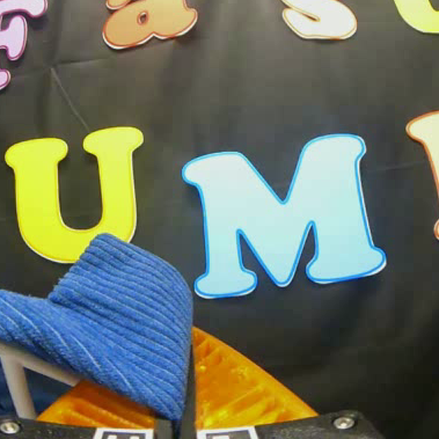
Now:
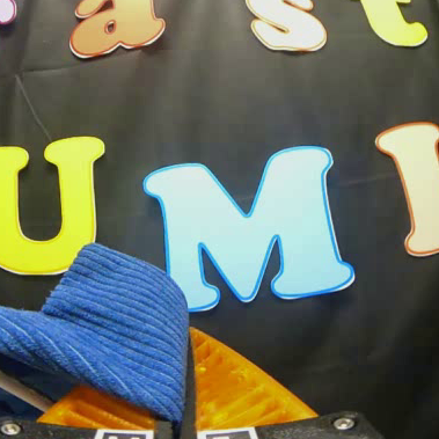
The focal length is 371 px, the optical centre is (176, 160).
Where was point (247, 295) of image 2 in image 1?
[283, 280]
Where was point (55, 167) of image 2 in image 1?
[94, 157]
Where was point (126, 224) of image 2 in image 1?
[166, 212]
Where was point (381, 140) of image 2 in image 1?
[412, 128]
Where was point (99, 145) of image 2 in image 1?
[137, 135]
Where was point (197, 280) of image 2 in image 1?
[235, 266]
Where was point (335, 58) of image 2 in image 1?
[365, 46]
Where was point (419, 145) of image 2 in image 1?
out of view
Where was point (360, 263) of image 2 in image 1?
[391, 248]
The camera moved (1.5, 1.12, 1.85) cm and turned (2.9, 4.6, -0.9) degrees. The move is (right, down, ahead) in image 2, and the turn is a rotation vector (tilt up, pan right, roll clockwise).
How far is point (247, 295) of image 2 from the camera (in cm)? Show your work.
In image 1: (283, 280)
Lens distortion: too large to triangulate
Depth ≈ 58.0 cm
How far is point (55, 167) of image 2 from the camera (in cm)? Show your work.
In image 1: (94, 157)
Lens distortion: too large to triangulate
Depth ≈ 68.9 cm
